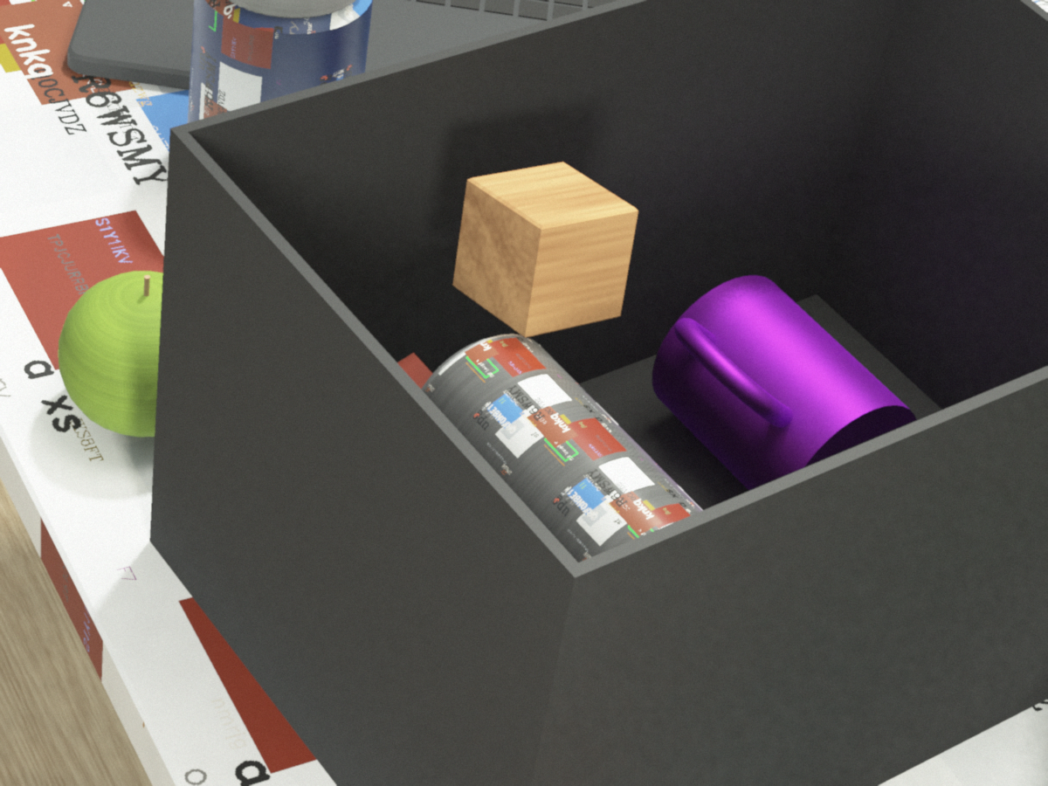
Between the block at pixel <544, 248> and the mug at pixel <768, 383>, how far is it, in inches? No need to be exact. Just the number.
8
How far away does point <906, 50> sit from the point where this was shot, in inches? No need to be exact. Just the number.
46
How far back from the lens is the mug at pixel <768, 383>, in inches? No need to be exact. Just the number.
44
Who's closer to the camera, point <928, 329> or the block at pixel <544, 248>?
block at pixel <544, 248>
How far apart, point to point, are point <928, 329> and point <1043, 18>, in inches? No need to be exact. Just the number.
7
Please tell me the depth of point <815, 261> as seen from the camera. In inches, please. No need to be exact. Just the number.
50
